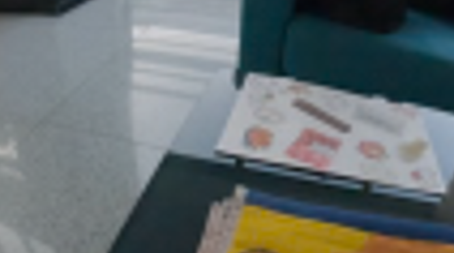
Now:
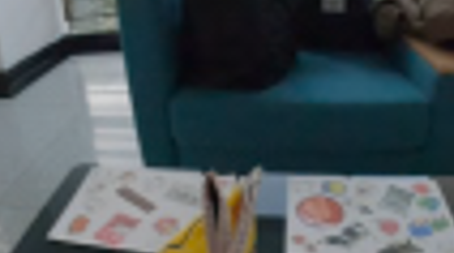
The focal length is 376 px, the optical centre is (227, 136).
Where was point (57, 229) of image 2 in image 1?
[227, 140]
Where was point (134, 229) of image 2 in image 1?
[337, 150]
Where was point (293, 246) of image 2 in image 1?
out of view
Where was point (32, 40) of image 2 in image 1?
out of view
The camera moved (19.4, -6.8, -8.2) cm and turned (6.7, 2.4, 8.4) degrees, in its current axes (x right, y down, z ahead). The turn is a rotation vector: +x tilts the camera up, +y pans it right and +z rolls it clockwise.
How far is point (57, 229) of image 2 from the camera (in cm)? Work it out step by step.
In image 1: (227, 140)
Lens distortion: too large to triangulate
Depth by eye ≈ 41.2 cm
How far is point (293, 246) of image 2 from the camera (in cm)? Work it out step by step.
In image 1: out of view, so can't triangulate
Depth by eye ≈ 38.0 cm
